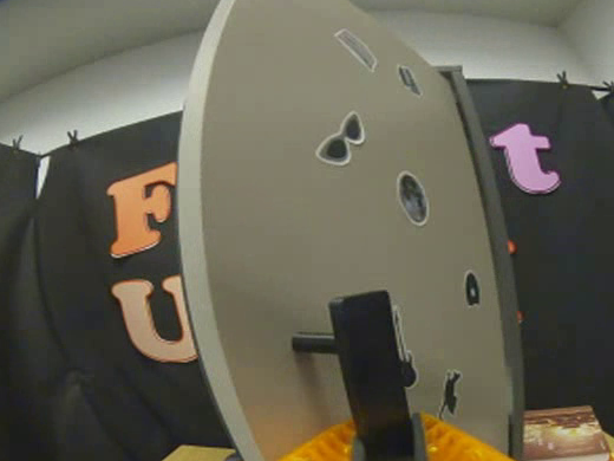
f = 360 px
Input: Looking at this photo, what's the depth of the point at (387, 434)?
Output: roughly 10.6 cm
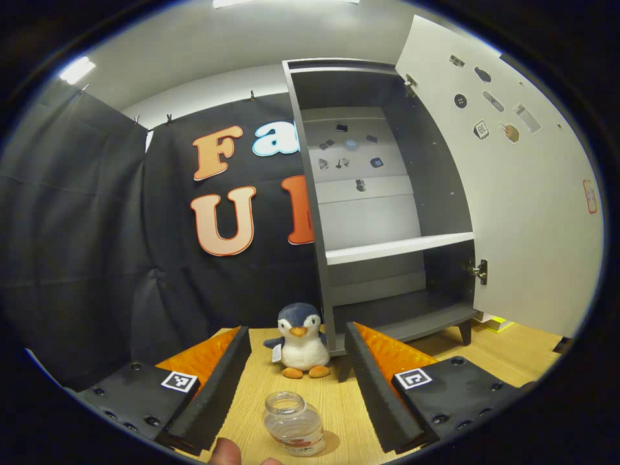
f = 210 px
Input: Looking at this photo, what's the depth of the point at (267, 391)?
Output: roughly 34.9 cm
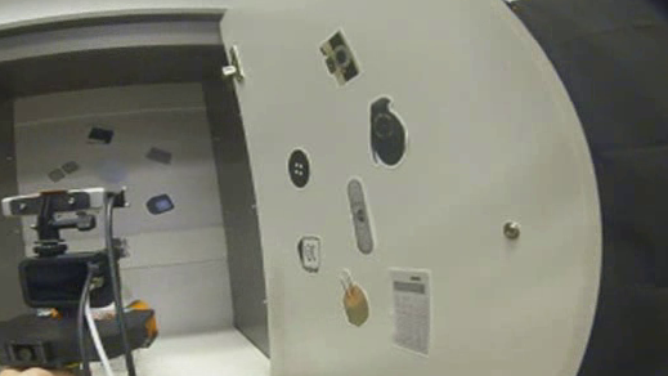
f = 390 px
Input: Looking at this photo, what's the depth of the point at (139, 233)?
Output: roughly 73.2 cm
